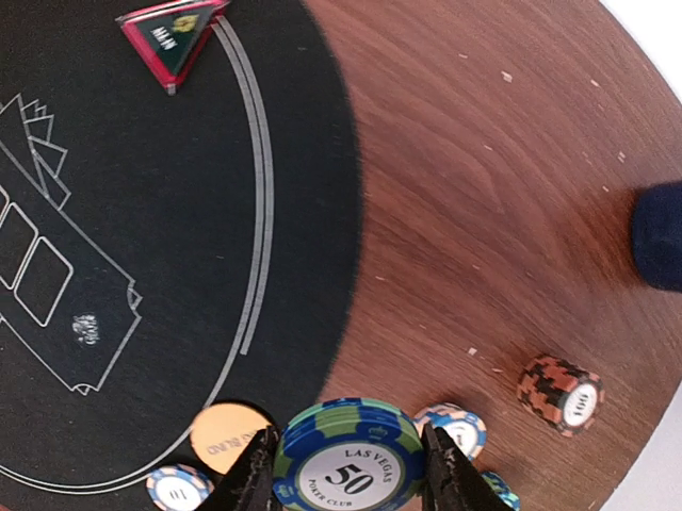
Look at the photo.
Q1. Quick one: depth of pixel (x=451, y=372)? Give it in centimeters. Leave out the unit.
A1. 19.5

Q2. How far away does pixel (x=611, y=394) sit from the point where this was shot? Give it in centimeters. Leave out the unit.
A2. 21.5

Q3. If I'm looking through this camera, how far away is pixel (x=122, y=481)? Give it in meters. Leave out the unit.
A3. 0.168

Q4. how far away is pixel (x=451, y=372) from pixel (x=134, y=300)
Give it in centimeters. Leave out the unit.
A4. 18.0

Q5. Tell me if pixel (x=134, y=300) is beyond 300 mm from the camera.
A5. no

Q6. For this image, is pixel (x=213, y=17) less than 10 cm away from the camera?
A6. no

